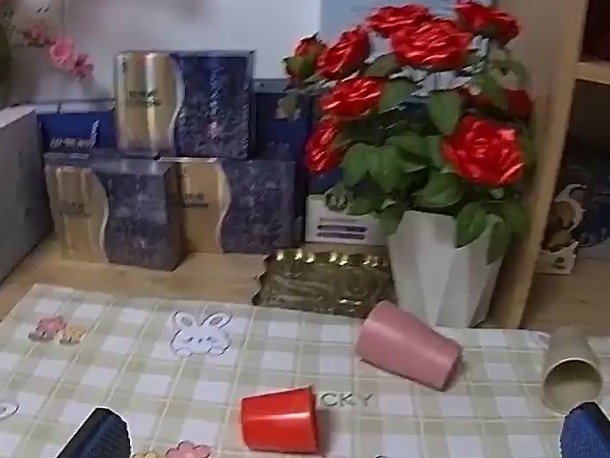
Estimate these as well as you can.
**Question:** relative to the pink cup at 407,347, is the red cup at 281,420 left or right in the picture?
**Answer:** left

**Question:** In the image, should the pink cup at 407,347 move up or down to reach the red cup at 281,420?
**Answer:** down

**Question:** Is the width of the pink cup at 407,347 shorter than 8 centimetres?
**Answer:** yes

